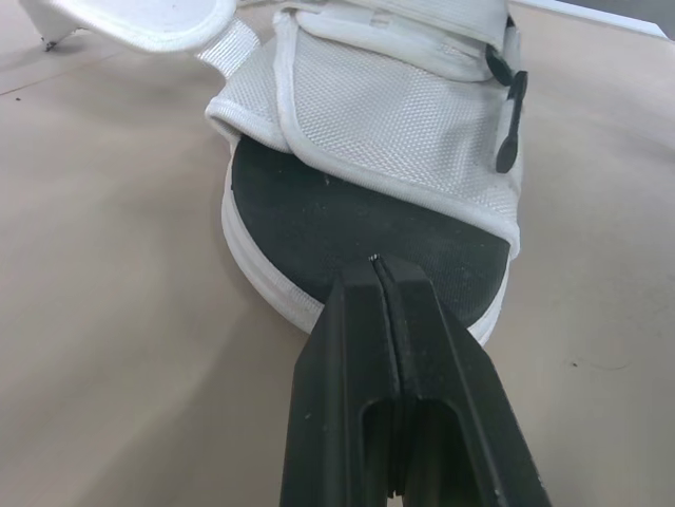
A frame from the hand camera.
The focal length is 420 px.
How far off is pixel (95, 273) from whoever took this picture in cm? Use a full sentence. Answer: The camera's distance to pixel (95, 273) comes out to 12.2 centimetres.
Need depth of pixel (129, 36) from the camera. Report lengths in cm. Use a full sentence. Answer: The z-distance from the camera to pixel (129, 36) is 14.1 centimetres.
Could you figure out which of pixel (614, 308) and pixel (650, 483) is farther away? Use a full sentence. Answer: As for pixel (614, 308) and pixel (650, 483), the farther away is pixel (614, 308).
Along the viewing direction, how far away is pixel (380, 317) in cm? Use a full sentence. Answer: The depth at pixel (380, 317) is 6.7 centimetres.
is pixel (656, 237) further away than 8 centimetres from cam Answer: yep
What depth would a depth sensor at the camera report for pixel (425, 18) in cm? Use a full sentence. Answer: From the lens, pixel (425, 18) is about 14.8 centimetres away.
